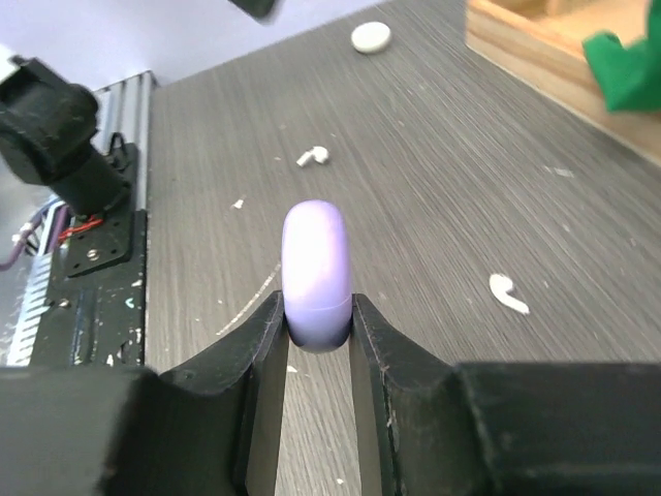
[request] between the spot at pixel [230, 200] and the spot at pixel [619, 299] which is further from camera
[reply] The spot at pixel [230, 200]
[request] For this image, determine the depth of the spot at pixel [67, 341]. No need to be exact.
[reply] 14 inches
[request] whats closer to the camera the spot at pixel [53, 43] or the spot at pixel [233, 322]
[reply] The spot at pixel [233, 322]
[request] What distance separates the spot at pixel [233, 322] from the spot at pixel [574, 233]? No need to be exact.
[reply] 11 inches
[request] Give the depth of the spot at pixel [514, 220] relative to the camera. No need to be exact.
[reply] 12 inches
